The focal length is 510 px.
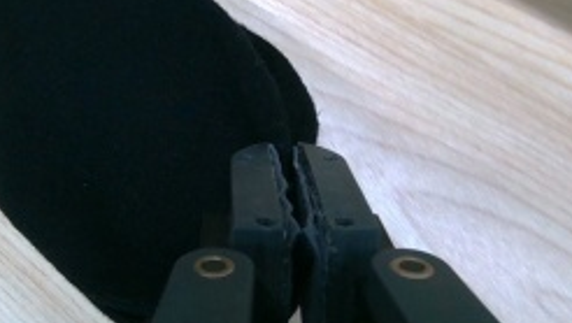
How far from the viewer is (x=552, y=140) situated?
13.8 centimetres

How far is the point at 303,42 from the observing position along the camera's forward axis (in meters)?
0.15

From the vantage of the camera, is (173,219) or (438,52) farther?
(438,52)

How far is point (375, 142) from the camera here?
14.0cm

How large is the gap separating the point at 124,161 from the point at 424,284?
0.272 ft

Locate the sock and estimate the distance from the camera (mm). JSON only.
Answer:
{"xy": [98, 84], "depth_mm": 134}

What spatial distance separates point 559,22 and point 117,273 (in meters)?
0.14

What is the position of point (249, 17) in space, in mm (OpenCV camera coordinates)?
(-11, -43, 151)

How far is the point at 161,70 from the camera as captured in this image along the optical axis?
132 mm

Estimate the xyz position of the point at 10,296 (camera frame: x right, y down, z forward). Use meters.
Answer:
(-0.078, 0.038, 0.136)

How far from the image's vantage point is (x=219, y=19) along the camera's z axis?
13.4 cm

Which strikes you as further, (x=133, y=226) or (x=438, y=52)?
(x=438, y=52)

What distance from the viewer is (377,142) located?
0.14 meters

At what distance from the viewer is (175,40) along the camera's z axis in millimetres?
135

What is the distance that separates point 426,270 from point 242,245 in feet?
0.09

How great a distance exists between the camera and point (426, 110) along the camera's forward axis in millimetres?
142

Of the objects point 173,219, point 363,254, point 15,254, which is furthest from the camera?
point 15,254

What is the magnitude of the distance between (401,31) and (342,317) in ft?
0.31
